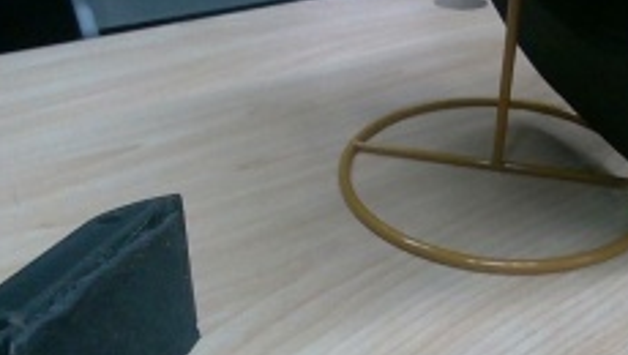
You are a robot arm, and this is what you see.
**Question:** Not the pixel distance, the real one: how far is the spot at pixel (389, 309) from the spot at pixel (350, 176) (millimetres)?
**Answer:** approx. 92 millimeters

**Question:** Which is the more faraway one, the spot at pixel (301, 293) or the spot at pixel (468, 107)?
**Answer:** the spot at pixel (468, 107)

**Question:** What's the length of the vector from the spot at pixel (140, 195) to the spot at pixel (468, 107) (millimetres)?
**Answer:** approx. 190 millimeters

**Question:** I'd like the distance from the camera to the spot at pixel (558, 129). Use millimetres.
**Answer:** approx. 323 millimeters

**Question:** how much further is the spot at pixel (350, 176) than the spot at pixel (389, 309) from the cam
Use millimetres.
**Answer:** approx. 77 millimeters

